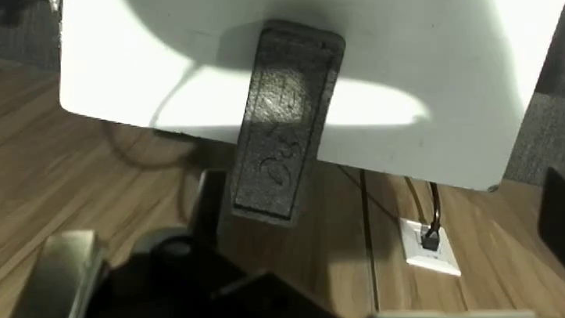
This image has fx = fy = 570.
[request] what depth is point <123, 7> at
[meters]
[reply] 0.366 m
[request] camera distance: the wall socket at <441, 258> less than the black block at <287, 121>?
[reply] no
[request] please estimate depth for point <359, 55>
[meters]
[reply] 0.359 m
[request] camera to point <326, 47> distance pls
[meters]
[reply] 0.340 m
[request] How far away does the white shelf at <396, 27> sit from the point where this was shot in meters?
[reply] 0.351 m
